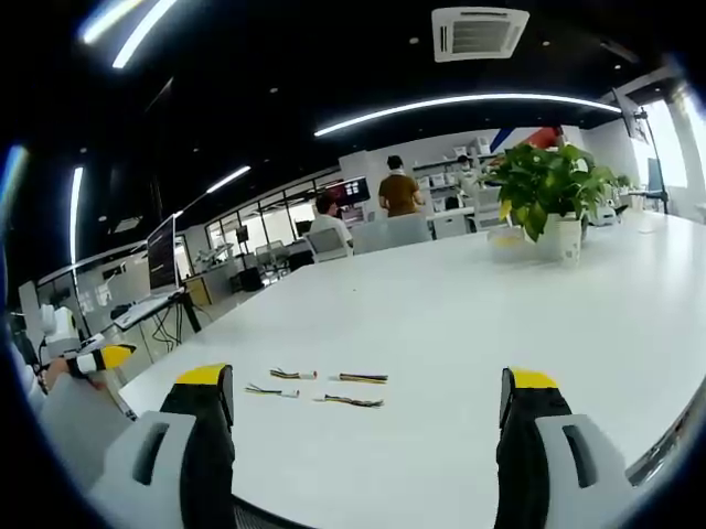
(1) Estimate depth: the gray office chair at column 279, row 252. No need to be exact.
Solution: 198 in
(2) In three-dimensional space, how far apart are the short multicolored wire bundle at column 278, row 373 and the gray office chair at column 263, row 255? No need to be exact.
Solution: 200 in
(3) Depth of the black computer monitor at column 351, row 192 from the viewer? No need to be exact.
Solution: 138 in
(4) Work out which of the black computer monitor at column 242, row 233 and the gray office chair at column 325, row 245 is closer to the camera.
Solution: the gray office chair
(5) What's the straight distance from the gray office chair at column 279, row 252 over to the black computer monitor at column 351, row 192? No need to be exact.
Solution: 95 in
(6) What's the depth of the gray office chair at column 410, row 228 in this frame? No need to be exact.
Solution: 54 in
